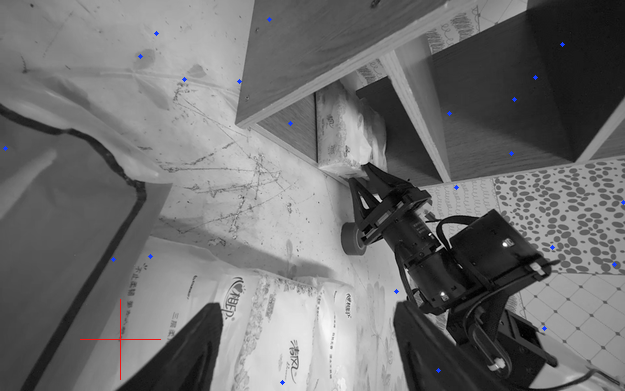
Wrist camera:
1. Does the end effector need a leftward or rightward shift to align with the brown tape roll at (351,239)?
Right
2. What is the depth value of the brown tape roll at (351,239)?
38.5 cm
